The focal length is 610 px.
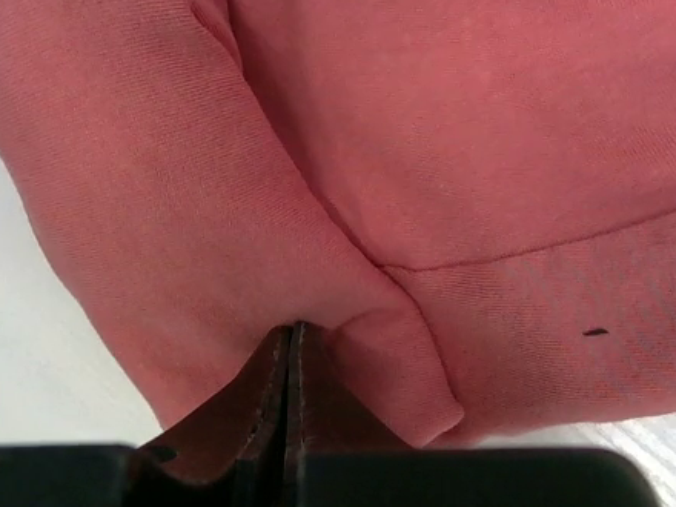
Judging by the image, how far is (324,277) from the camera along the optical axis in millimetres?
149

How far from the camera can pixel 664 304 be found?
0.142 m

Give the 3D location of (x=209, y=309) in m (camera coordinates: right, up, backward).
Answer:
(-0.033, -0.014, -0.154)

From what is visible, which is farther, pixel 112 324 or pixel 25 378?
pixel 25 378

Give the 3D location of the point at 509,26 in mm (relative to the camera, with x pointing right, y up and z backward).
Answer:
(38, 50, -137)

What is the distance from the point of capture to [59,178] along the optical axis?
0.490 feet

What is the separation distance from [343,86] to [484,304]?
64mm

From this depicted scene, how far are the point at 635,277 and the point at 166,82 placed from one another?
0.386ft

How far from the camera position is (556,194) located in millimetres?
142

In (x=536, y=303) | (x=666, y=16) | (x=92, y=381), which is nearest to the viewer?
(x=666, y=16)

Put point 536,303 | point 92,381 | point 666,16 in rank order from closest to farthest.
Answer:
1. point 666,16
2. point 536,303
3. point 92,381

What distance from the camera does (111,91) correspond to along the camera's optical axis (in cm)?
14.0

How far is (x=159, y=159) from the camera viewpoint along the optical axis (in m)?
0.142

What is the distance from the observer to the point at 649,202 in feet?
0.456

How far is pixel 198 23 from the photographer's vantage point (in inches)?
5.53

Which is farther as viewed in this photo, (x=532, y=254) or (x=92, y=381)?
(x=92, y=381)

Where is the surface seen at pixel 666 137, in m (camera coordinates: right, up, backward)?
(0.071, 0.025, -0.134)

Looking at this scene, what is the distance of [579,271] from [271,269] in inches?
2.90

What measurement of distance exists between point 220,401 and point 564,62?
103 millimetres

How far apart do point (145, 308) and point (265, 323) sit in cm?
3.2

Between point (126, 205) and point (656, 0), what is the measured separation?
12.6 cm

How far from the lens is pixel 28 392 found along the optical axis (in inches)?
7.84

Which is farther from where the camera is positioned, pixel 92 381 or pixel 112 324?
pixel 92 381
